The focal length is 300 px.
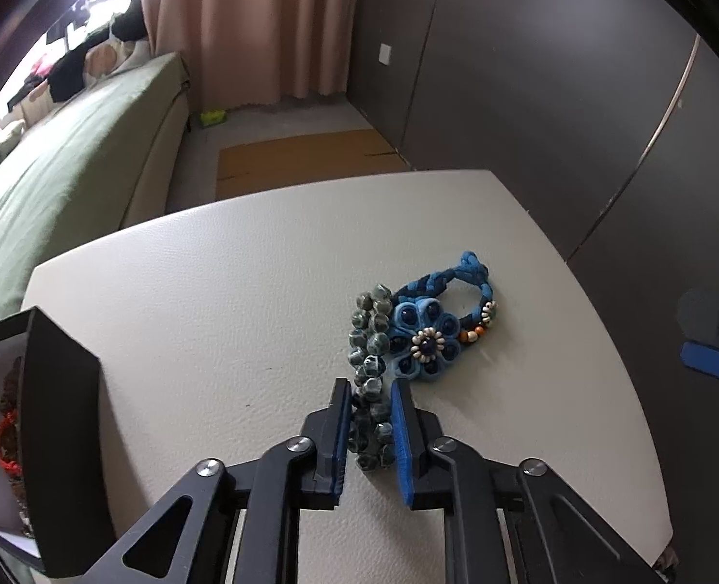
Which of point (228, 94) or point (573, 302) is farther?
point (228, 94)

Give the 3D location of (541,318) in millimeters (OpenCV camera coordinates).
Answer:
(108, 15, 154)

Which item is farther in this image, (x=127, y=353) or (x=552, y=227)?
(x=552, y=227)

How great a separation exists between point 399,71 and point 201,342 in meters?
1.09

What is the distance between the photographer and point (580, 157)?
1.274 ft

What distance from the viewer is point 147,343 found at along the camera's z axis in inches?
4.97

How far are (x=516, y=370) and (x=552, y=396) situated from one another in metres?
0.03

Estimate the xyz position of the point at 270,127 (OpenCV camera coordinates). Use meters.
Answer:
(-0.384, -0.716, 1.108)

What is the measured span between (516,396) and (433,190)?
0.15 m

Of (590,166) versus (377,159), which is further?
(377,159)

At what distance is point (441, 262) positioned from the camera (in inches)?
6.75

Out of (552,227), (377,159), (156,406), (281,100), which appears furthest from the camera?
(281,100)

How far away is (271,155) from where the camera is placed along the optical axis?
0.98 m

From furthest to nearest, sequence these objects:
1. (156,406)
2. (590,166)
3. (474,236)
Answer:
(590,166) → (474,236) → (156,406)

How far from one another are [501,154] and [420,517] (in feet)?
2.30

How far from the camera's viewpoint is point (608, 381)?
131mm

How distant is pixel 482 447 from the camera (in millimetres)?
114

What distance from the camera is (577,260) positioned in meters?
0.46

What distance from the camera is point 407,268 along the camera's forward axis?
166mm

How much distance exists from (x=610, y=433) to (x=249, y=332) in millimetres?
211

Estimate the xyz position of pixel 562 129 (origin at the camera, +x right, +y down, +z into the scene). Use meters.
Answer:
(0.374, -0.314, 0.402)

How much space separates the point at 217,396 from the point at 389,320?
0.09m

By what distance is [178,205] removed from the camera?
0.80 meters
